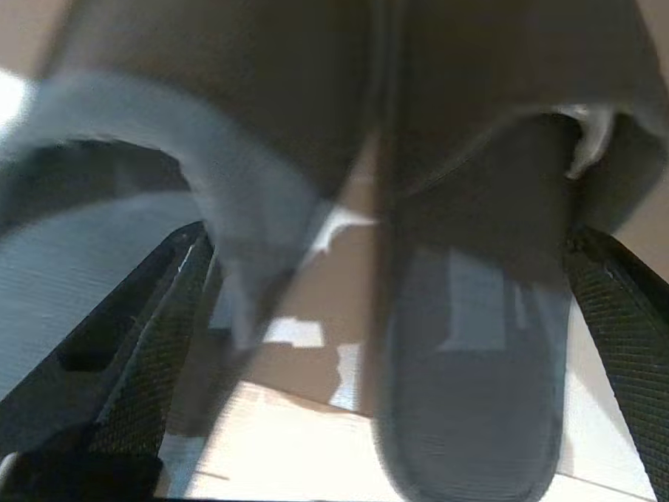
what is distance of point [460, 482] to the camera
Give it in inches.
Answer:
7 inches.
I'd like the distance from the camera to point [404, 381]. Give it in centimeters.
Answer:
I'd estimate 18 centimeters.
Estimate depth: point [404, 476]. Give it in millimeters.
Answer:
Maybe 177 millimeters.
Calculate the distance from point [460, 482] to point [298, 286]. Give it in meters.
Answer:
They're about 0.10 meters apart.
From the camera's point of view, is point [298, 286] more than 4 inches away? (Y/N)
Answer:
Y
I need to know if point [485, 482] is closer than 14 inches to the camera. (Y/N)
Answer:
Y
